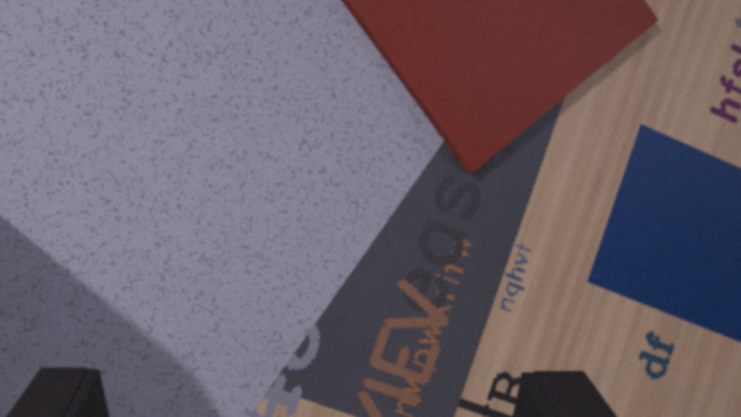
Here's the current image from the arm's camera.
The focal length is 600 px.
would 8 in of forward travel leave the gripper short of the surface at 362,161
No.
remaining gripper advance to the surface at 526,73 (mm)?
144 mm.
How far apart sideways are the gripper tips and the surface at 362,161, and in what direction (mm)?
20 mm right.
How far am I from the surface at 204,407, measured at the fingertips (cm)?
10 cm.
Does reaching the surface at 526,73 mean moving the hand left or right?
Right.
